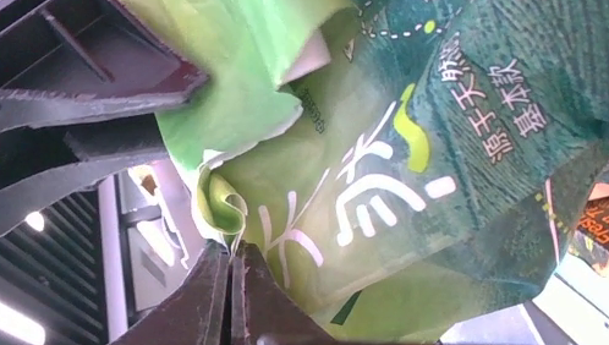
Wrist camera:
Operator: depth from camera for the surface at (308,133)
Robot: The camera is 15.4 centimeters from the surface at (308,133).
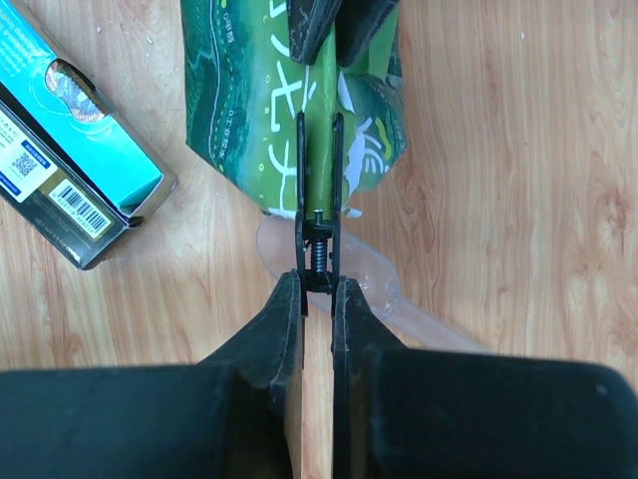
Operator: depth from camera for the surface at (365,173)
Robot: The camera is 21.3 centimeters from the surface at (365,173).
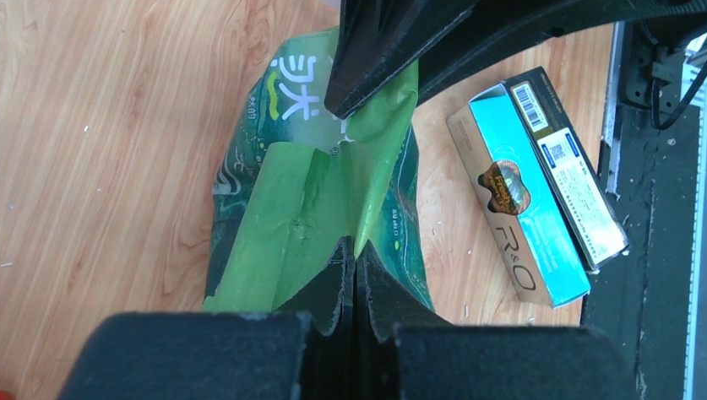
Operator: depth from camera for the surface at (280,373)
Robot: The camera is 3.0 centimeters from the surface at (280,373).
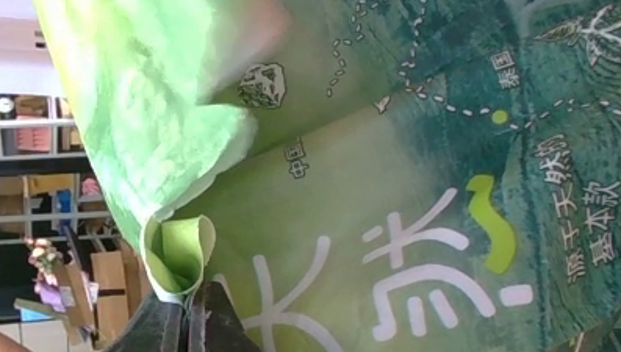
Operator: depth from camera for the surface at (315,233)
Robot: The camera is 15.1 centimeters from the surface at (315,233).
